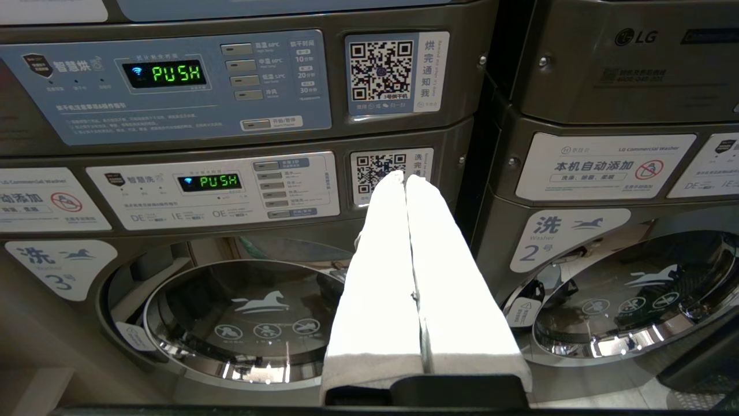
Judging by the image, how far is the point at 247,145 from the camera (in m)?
0.43

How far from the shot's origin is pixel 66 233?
0.51 metres

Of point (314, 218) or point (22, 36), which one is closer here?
point (22, 36)

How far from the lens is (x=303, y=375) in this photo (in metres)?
0.88

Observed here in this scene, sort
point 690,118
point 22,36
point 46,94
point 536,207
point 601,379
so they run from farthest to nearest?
point 601,379
point 536,207
point 690,118
point 46,94
point 22,36

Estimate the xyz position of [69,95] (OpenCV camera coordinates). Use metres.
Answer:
(-0.296, -0.114, 0.368)

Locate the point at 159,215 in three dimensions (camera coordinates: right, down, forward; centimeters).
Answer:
(-27.6, 0.5, 48.9)

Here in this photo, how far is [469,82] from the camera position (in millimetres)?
417

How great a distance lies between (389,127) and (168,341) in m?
0.64

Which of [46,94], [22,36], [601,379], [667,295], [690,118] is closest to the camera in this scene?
[22,36]

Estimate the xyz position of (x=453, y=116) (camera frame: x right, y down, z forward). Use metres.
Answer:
(0.095, -0.110, 0.438)

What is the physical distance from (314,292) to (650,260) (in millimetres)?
614

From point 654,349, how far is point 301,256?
2.936ft

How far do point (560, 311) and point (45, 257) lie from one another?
915mm

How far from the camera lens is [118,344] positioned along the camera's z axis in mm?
754

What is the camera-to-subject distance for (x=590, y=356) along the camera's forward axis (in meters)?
0.92

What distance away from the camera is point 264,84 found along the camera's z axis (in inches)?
14.69

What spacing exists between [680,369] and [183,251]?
1401mm

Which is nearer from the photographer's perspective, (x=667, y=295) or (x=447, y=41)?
(x=447, y=41)

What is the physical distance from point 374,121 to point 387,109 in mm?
20

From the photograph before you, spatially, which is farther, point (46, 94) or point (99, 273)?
point (99, 273)

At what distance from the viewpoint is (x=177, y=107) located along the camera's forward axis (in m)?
0.38

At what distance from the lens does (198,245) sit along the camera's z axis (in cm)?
54.9
